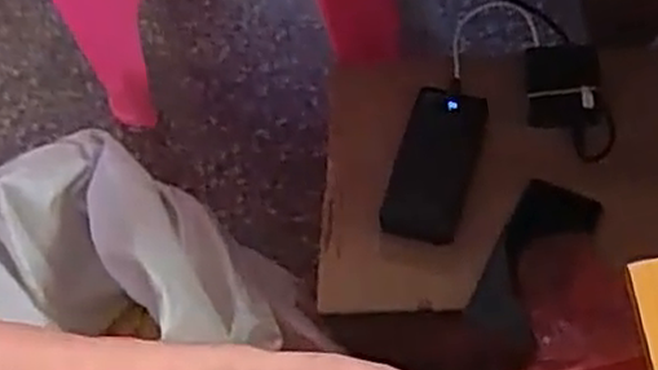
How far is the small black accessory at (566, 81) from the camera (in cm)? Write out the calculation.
Edges: (562, 44), (562, 128)
True size ≈ 8.4 cm
Size in the image = 128 − 44 = 84 px
Focal length ≈ 890 px
Depth = focal length × true size / size in the image = 890 × 8.4 / 84 = 89.0 cm
